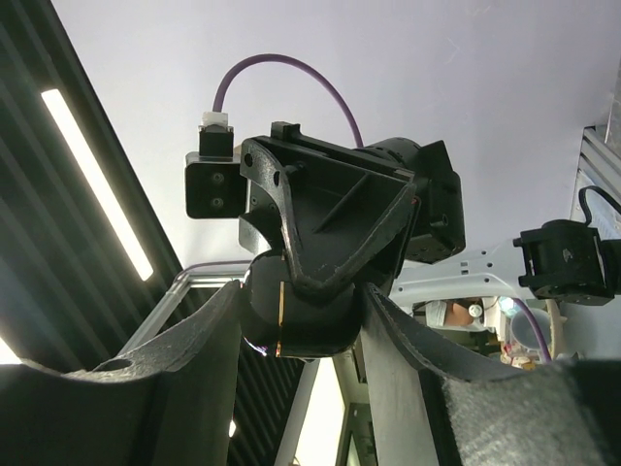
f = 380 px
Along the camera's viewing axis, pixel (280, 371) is 3782mm out.
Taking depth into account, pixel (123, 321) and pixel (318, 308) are 2503mm apart.
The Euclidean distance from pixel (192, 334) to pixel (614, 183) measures 652mm.
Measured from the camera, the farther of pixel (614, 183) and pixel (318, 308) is pixel (614, 183).
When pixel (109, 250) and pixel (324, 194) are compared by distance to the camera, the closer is pixel (324, 194).
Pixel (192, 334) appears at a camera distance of 91mm.
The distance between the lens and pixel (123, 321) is 2303mm.
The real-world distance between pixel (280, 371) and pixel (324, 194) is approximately 3864mm.
